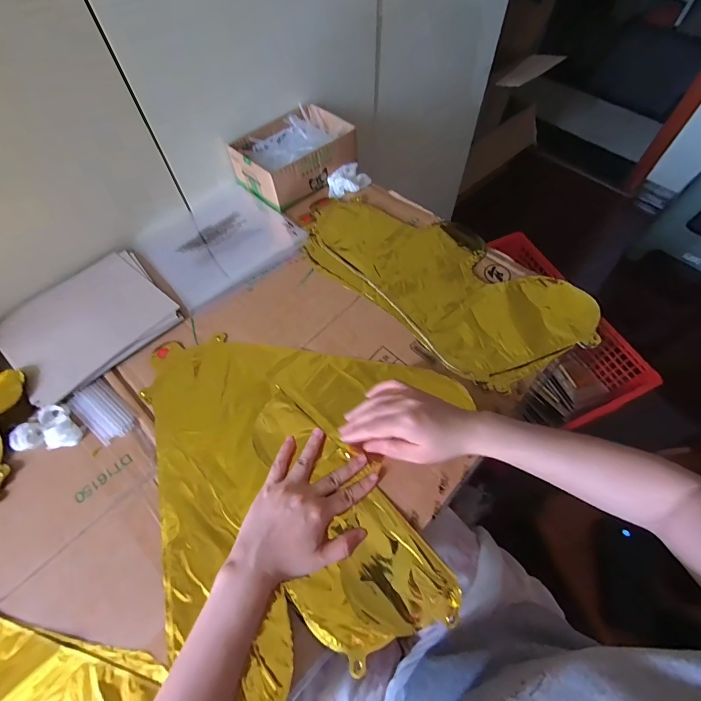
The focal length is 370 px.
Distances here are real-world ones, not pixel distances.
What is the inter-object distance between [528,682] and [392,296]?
1.326 ft

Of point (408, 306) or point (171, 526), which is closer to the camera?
point (171, 526)

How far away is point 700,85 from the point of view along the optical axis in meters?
1.30

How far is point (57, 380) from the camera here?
0.47m

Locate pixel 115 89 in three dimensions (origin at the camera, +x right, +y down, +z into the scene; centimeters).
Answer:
(-35.9, -40.0, 55.7)

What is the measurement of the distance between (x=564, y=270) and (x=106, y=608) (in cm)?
268.2

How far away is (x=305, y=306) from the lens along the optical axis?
1.703 feet

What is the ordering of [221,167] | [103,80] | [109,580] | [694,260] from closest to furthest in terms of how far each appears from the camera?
[109,580], [103,80], [221,167], [694,260]

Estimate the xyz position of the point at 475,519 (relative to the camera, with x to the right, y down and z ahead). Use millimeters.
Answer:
(384, 514, 1159)

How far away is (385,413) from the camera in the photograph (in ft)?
1.22

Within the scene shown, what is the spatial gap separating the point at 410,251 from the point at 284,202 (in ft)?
0.75

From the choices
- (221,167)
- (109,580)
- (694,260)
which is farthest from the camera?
(694,260)

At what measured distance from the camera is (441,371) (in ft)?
1.55

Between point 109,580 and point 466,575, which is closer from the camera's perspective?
point 109,580

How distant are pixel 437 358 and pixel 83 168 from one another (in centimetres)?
58.8

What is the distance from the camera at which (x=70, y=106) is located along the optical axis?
530mm

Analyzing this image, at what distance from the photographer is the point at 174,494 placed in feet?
1.33

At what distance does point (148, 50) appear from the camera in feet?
1.85

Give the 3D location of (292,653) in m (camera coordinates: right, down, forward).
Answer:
(-0.052, 0.274, 0.347)

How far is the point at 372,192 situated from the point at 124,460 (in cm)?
53.3

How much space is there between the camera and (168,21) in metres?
0.56

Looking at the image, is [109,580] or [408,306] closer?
[109,580]

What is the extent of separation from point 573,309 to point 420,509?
0.34 m
